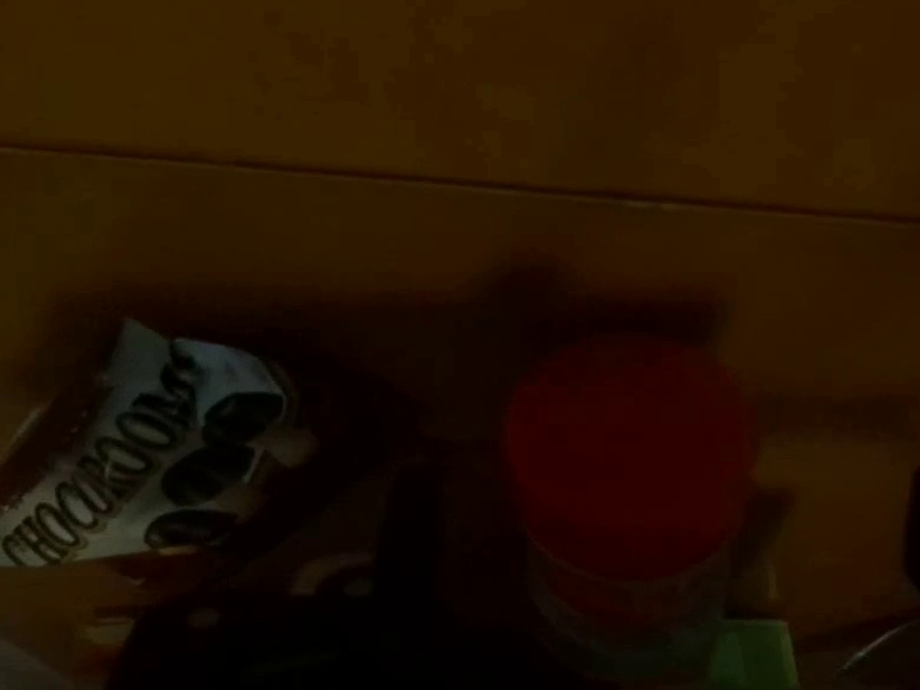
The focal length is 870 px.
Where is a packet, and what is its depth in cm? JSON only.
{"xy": [144, 463], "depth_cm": 17.6}
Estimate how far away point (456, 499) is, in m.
0.25
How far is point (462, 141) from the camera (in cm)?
16.2
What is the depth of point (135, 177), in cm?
16.8
